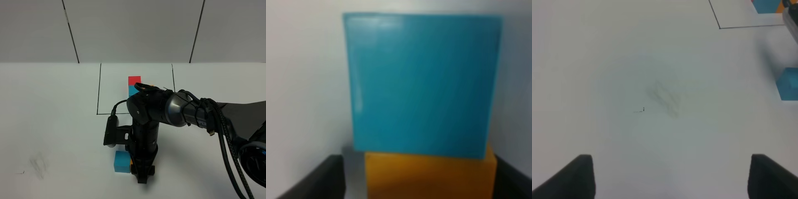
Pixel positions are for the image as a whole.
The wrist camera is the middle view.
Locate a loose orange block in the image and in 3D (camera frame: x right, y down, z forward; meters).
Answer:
(428,176), at (0.010, 0.030, 0.074)

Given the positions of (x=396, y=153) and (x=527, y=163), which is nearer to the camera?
(x=396, y=153)

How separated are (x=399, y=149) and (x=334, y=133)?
0.056 meters

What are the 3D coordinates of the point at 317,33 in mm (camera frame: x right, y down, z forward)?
(-37, -27, 95)

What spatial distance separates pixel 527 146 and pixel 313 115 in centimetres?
11.3

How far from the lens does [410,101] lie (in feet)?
0.216

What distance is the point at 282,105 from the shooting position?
0.364ft

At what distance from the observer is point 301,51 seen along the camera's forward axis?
0.326ft

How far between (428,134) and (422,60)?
0.025 metres

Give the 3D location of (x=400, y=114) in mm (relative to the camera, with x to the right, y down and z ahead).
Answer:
(0, 7, 68)

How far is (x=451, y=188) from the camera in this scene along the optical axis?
0.078 meters

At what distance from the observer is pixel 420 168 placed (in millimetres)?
73

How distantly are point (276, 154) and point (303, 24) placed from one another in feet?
0.259

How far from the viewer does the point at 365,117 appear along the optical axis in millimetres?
70

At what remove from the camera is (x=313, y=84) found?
0.346 ft

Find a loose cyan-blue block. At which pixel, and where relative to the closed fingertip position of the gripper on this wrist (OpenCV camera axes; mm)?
(422, 83), offset (2, -42, -52)

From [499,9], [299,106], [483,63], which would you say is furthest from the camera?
[299,106]

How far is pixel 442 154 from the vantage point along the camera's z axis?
7.1 centimetres

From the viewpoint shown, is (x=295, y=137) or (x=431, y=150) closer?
(x=431, y=150)
